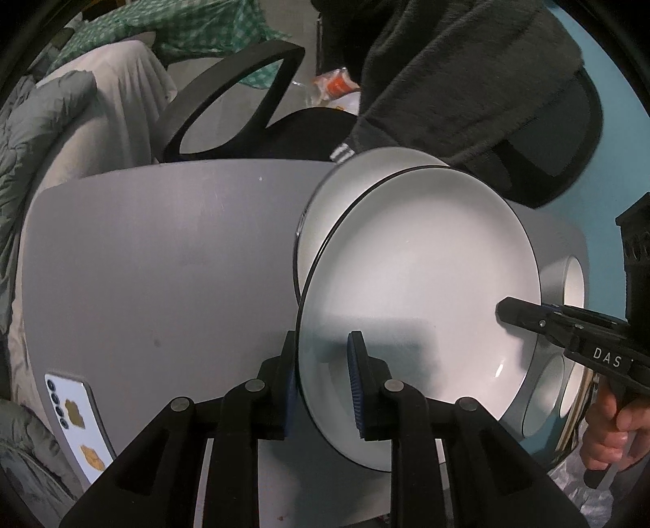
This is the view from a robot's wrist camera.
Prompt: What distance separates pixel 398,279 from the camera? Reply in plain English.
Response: I'd say 12.7 cm.

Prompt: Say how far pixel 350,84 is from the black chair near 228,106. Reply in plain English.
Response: approx 49.0 cm

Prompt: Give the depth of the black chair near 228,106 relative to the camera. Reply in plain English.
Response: About 78.2 cm from the camera.

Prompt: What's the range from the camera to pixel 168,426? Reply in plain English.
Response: Pixel 168,426 sits about 5.4 cm away.

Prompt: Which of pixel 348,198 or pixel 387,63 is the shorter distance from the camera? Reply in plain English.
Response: Closer: pixel 348,198

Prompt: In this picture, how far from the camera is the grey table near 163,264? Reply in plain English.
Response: It's about 14.6 cm away.

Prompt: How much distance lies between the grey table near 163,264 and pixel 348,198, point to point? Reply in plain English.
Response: My estimate is 12.9 cm.

